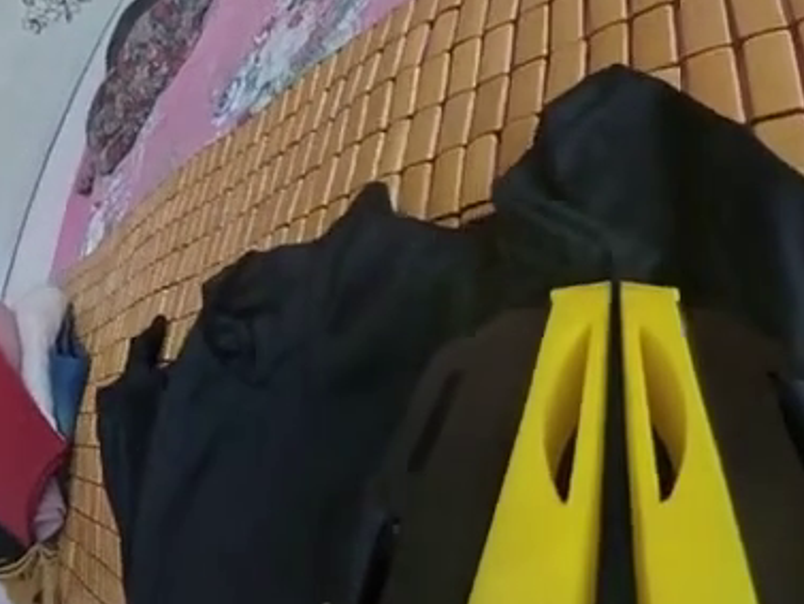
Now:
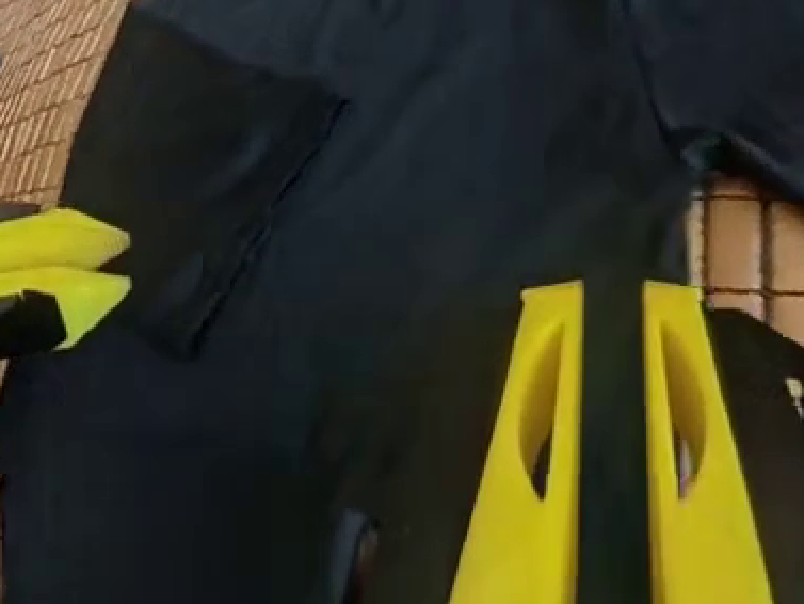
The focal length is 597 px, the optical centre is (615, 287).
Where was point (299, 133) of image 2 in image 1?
[284, 593]
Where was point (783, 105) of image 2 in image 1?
out of view
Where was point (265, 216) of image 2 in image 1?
out of view
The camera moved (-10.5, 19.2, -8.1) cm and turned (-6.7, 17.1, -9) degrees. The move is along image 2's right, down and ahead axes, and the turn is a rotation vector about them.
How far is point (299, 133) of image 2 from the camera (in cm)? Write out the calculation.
Match in image 1: (284, 593)
Lens distortion: too large to triangulate
Depth ≈ 30.8 cm
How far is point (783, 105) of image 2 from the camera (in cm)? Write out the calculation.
Match in image 1: out of view, so can't triangulate
Depth ≈ 25.2 cm
